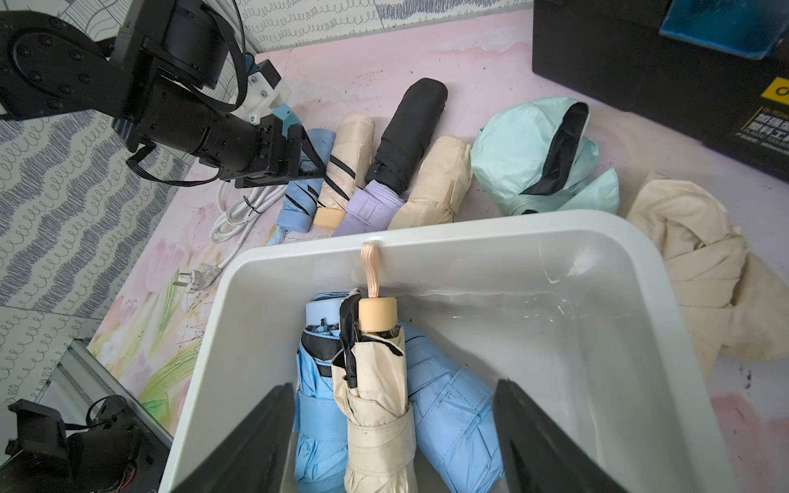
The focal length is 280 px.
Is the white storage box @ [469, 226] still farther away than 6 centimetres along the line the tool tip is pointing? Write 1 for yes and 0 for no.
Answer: 1
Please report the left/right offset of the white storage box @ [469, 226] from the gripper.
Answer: right by 47 millimetres
